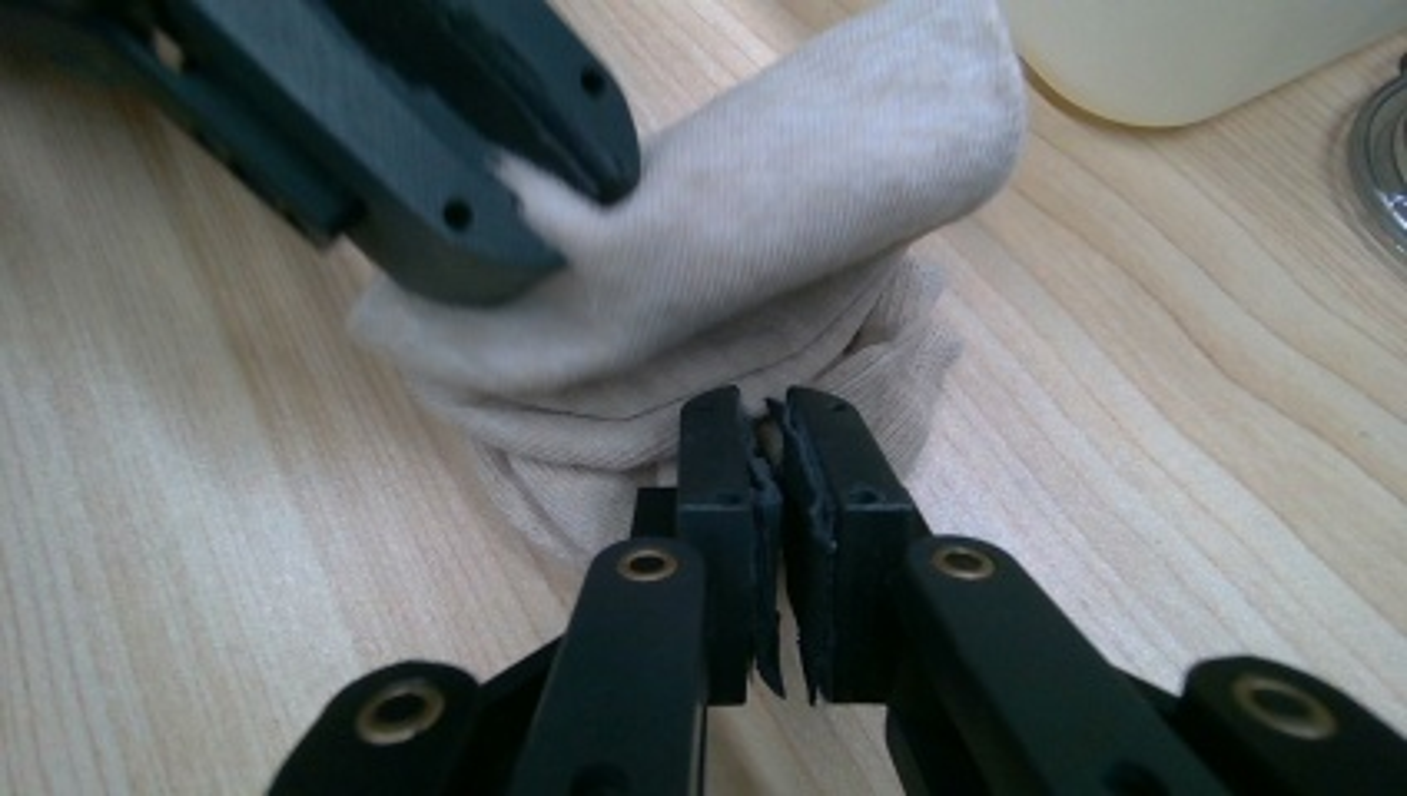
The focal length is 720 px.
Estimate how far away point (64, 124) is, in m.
0.139
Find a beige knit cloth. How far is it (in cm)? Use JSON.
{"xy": [744, 283], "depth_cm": 8.0}
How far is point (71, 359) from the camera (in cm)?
12.0
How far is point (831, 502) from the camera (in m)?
0.069
